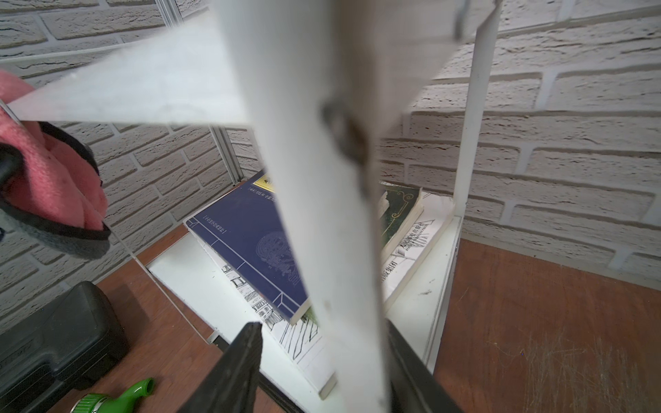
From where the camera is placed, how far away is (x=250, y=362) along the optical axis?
0.076 metres

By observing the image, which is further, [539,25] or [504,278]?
[504,278]

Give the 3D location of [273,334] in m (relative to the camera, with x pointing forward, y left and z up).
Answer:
(0.170, 0.035, -0.090)

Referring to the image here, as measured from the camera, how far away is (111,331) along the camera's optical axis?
381 millimetres

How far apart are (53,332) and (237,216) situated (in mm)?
412

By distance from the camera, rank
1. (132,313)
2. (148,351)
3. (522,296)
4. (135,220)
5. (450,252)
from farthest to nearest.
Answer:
(135,220) > (132,313) > (148,351) > (522,296) > (450,252)

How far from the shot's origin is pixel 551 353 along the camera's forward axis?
0.278 metres

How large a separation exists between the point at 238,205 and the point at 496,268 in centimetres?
40.7

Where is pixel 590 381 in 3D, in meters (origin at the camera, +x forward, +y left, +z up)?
(0.253, -0.294, -0.181)

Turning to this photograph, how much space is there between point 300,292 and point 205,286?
11.5 cm

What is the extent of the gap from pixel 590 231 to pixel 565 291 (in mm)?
102

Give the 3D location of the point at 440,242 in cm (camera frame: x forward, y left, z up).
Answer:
(25.5, -13.1, -3.9)

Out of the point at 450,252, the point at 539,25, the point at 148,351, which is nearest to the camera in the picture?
the point at 450,252

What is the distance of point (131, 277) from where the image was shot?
0.550 metres

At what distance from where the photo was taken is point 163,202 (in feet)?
2.375

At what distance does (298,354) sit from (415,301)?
0.108 meters

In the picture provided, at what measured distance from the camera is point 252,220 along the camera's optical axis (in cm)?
24.5

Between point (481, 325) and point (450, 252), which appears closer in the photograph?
point (450, 252)

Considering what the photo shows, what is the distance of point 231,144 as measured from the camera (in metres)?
0.756

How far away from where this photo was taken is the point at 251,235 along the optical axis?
0.737 feet

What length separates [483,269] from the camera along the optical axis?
37.7 cm

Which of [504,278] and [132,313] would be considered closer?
[504,278]

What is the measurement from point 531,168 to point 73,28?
93.4 centimetres
